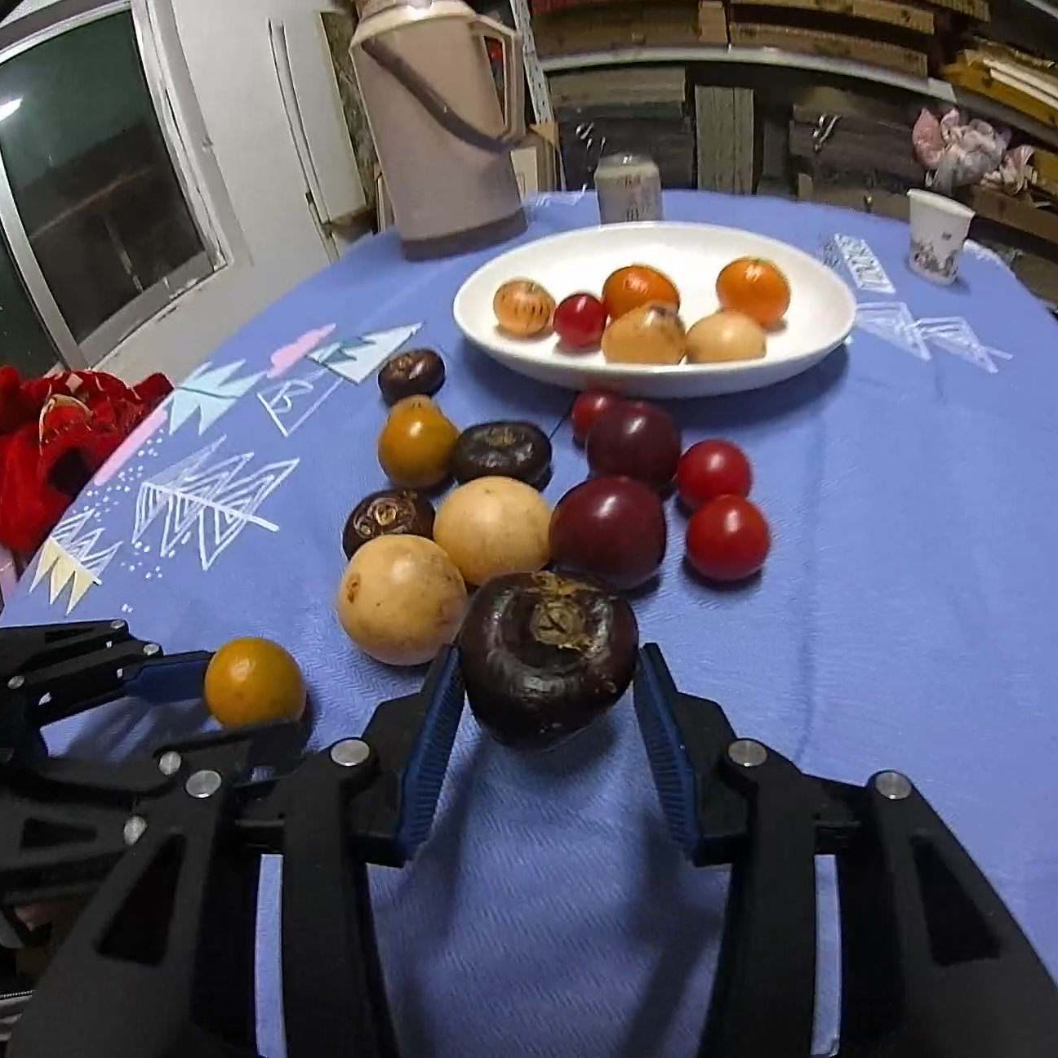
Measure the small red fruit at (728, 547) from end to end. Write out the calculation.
True size ~ 2.9 cm
Edge pixels: (728, 495), (728, 580)
Size in pixels = 580 - 495 = 85 px
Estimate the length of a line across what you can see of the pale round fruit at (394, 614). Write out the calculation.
True size ~ 4.2 cm
Edge pixels: (375, 658), (429, 539)
Size in pixels = sqrt((429 - 375)**2 + (658 - 539)**2) = 131 px
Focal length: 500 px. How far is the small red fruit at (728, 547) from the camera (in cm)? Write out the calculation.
Distance from the camera = focal length * true size / size in pixels = 500 * 2.9 / 85 = 17.1 cm
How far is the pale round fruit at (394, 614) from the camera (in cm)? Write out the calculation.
Distance from the camera = focal length * true size / size in pixels = 500 * 4.2 / 131 = 16.0 cm
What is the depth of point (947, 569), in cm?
15.5
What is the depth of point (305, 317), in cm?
45.4
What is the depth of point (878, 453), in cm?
20.2
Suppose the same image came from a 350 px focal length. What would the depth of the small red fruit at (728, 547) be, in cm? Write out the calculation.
Distance from the camera = focal length * true size / size in pixels = 350 * 2.9 / 85 = 11.9 cm
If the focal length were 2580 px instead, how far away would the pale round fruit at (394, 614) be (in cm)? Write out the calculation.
Distance from the camera = focal length * true size / size in pixels = 2580 * 4.2 / 131 = 82.7 cm
